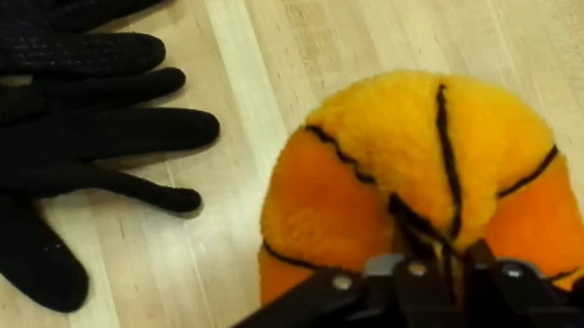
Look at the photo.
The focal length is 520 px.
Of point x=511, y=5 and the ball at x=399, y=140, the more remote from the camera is point x=511, y=5.
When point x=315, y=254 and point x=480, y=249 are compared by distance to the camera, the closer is point x=480, y=249.
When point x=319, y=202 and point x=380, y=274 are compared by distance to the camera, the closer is point x=380, y=274.
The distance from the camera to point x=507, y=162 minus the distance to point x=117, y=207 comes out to -184 mm.
